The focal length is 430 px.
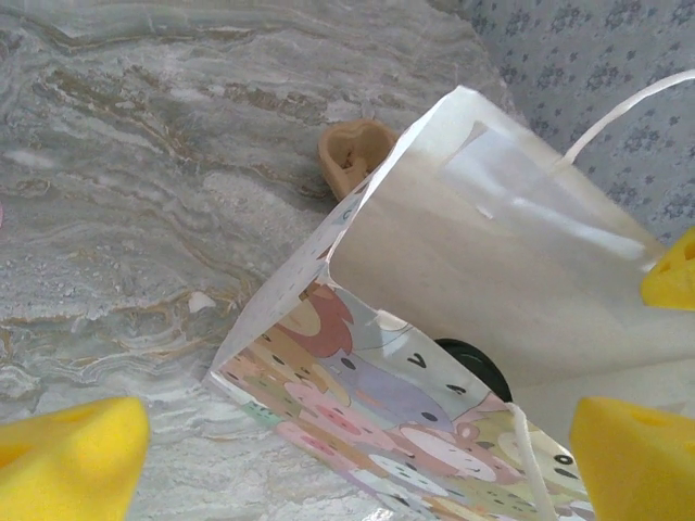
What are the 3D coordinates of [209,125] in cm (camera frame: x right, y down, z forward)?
(-14.6, -13.8, 43.2)

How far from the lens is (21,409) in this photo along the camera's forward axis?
28.6 centimetres

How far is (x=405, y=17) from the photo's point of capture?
65.3 centimetres

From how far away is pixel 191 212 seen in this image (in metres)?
0.391

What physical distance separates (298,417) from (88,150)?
29.5 cm

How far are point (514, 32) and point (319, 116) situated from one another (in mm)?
479

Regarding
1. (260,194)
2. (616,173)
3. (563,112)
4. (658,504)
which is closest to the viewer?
(658,504)

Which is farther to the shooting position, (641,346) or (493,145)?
(641,346)

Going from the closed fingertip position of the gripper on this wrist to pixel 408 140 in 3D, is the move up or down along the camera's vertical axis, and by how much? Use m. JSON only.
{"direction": "up", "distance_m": 0.088}

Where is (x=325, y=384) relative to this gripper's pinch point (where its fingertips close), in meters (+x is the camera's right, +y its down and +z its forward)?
(-0.014, 0.021, 0.100)

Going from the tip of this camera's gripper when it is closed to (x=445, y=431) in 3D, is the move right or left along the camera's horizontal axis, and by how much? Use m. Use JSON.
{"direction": "right", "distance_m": 0.035}

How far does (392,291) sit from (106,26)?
39.3 centimetres

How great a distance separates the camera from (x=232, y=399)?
33.7cm

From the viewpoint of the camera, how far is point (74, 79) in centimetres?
38.7

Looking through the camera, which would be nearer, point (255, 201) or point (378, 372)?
point (378, 372)

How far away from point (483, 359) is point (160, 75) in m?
0.407

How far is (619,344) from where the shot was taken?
25.7 centimetres

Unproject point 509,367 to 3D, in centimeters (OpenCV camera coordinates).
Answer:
(11.9, 8.1, 32.2)

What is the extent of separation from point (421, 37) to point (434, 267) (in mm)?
517

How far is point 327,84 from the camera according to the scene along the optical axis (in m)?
0.526

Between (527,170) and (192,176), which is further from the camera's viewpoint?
(192,176)

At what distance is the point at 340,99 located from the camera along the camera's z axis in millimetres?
527

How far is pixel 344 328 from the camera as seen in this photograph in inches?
5.60

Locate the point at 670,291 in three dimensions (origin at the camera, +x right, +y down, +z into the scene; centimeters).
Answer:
(14.7, 1.4, 19.5)

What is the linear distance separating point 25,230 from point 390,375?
32.5 centimetres

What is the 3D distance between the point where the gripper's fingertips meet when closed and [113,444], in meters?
0.049

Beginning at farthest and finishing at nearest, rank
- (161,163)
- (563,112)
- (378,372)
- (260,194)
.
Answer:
(563,112)
(260,194)
(161,163)
(378,372)
